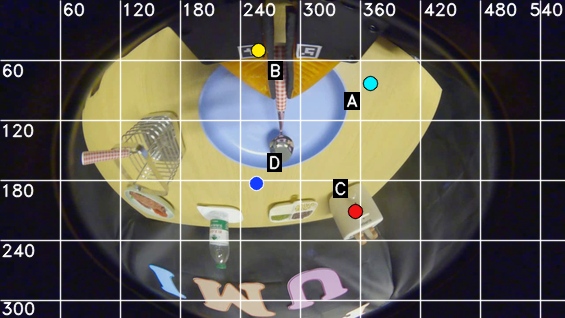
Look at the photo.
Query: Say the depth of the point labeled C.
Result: 34.1cm.
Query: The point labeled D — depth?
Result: Around 33.9cm.
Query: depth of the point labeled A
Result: The depth is 18.8cm.
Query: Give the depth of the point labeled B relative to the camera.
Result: Somewhere near 5.9cm.
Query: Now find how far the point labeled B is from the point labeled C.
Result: ~44.5cm
